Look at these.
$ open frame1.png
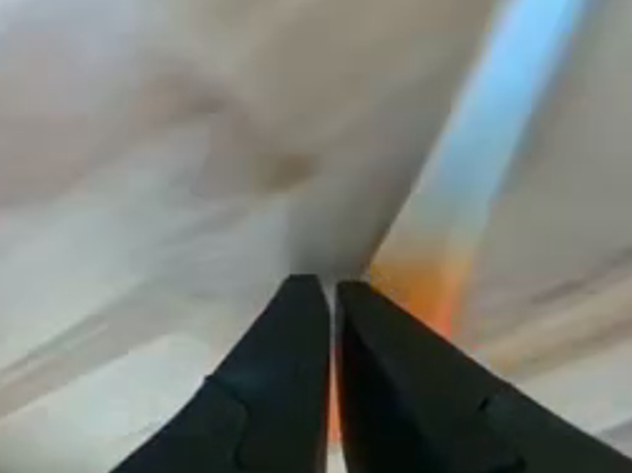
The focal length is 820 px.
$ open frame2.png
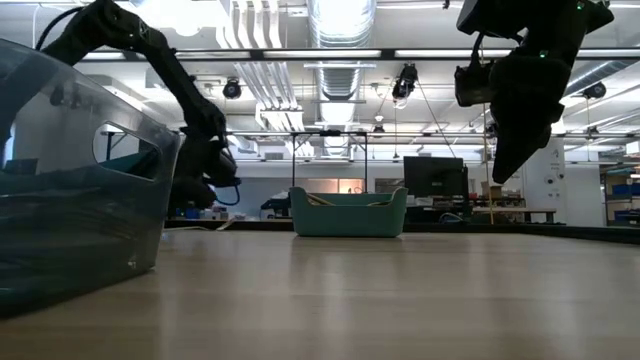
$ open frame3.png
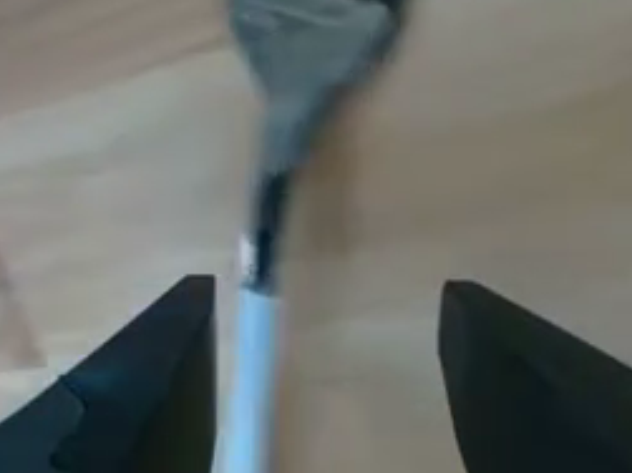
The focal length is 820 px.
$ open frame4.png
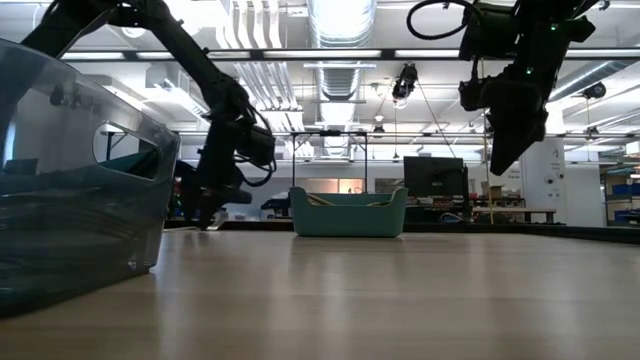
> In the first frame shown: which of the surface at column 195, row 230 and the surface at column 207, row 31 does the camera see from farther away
The surface at column 195, row 230.
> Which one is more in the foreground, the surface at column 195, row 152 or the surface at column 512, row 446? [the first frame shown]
The surface at column 512, row 446.
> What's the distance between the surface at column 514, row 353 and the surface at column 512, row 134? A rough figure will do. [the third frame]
Approximately 4 centimeters.
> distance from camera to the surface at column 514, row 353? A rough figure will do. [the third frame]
Approximately 8 centimeters.
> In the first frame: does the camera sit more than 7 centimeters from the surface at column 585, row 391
Yes.
